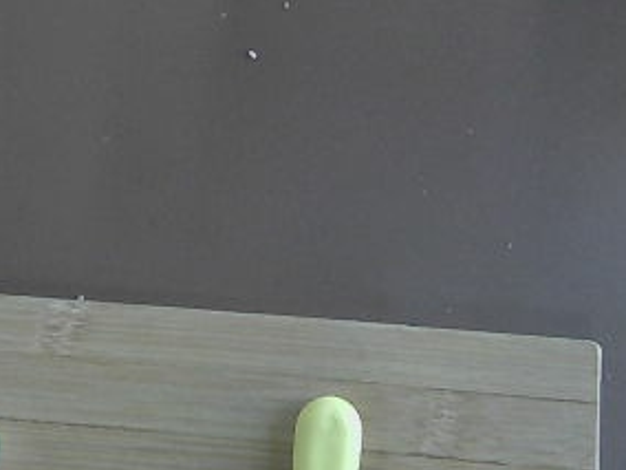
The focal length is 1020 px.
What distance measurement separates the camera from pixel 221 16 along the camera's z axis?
0.385 metres

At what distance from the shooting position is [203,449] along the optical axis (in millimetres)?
350

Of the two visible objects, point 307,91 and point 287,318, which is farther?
point 307,91

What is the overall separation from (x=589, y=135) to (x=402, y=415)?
12.4cm

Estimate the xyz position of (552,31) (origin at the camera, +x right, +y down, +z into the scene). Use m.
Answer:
(0.090, -0.077, 0.380)

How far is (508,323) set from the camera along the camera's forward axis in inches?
14.51

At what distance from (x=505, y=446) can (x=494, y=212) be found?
0.083 meters

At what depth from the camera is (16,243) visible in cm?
37.8

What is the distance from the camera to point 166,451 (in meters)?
0.351

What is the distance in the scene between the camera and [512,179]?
1.228 ft

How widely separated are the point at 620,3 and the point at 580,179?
0.229 feet

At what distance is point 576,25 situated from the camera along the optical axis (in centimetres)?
38.0

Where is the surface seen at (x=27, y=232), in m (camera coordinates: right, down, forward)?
(-0.106, -0.001, 0.378)

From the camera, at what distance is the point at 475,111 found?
37.8 centimetres

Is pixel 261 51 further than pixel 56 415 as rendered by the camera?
Yes

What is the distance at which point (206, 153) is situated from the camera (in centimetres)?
37.9

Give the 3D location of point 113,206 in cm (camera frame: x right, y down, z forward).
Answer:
(-7.4, -1.1, 37.8)

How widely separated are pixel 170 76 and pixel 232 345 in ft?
0.346

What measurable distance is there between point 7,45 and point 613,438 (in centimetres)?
26.6

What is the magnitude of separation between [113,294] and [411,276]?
10.9 cm
